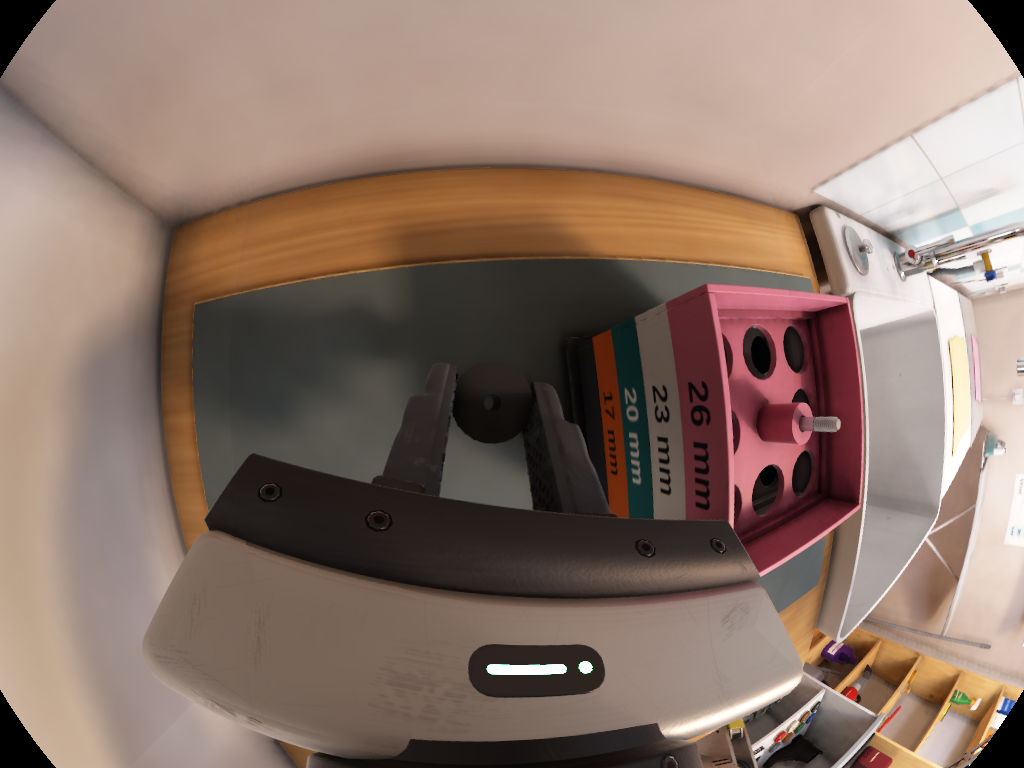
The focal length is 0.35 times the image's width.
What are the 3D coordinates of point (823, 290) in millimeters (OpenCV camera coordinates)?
(883, -265, 724)

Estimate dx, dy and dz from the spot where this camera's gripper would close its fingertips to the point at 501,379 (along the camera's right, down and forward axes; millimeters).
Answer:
(5, -6, -13)

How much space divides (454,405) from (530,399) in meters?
0.030

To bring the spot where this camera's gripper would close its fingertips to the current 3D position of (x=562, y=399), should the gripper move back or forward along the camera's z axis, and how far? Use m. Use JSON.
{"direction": "forward", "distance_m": 0.083}

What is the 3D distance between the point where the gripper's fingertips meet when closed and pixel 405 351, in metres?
0.092

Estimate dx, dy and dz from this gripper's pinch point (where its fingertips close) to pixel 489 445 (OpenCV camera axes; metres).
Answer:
(-0.005, 0.035, 0.073)

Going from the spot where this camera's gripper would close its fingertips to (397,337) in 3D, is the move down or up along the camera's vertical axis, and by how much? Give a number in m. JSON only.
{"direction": "up", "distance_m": 0.034}

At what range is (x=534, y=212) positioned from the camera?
0.824ft

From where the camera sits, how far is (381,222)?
23.1 cm

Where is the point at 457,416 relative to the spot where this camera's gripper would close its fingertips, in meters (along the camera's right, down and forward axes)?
(-0.012, 0.008, -0.016)

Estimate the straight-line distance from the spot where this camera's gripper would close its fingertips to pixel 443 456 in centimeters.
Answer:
5.9

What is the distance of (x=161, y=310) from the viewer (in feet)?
0.644

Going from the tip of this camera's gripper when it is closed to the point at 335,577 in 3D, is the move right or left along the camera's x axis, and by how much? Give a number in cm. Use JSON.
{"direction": "left", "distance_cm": 1.6}

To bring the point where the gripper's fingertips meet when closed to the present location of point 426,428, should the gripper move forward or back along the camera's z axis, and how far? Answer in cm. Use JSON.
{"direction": "back", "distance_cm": 5.1}

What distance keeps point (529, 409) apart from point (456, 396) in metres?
0.029

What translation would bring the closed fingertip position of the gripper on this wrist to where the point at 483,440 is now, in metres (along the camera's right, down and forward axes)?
(-0.002, 0.018, -0.015)

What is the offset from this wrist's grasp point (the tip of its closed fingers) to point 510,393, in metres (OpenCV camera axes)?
(0.009, 0.000, -0.012)

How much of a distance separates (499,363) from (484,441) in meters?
0.031

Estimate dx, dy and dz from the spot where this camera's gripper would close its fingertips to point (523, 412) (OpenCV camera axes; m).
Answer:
(0.014, 0.007, -0.012)

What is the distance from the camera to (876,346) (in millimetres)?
553
